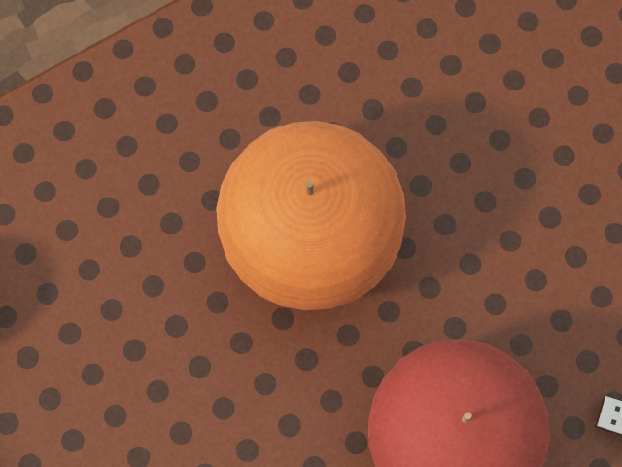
If you stretched a string from pixel column 491, row 322 straight to pixel column 461, row 422, how long would it be? -> approx. 7.7 centimetres
Find the real distance, not the image one, between pixel column 63, row 222 and pixel column 251, row 466. -> approx. 12.1 centimetres
Please report the distance between the lens and pixel column 491, row 322. -> approx. 56.8 centimetres
Between pixel column 154, row 371 and pixel column 499, row 418, what's the distance? -> approx. 14.0 centimetres
Does the camera see pixel column 499, row 418 from a shorter distance than pixel column 63, row 222? -> yes
